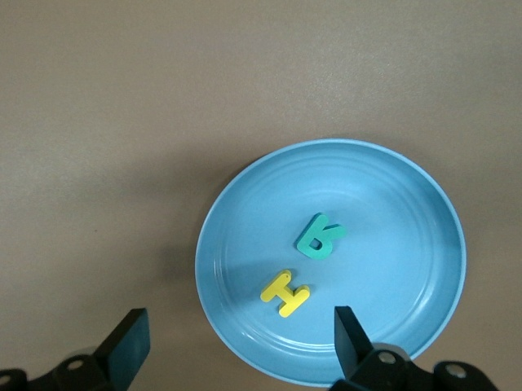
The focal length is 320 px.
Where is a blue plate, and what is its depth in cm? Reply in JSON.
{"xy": [407, 270], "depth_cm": 24.6}
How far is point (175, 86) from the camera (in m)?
0.230
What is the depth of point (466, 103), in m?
0.223
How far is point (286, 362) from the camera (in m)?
0.259
